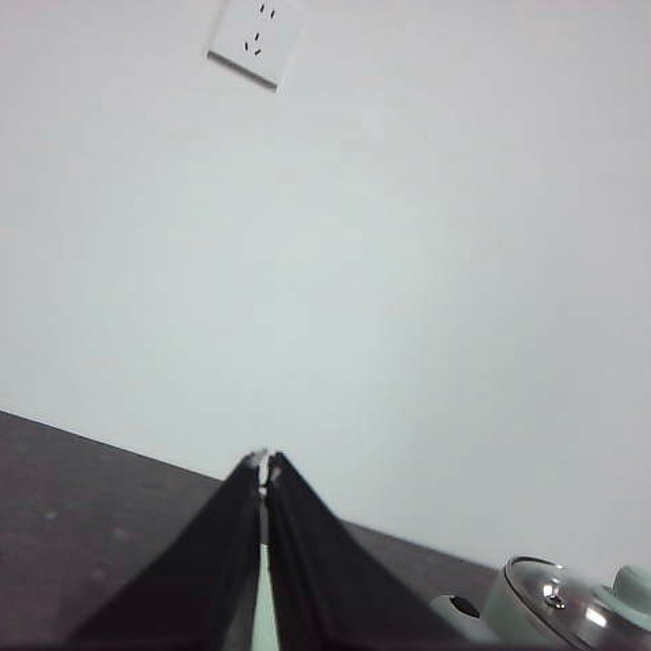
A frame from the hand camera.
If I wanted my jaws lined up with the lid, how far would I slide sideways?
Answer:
225 millimeters right
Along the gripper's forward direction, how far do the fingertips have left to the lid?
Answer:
223 millimeters
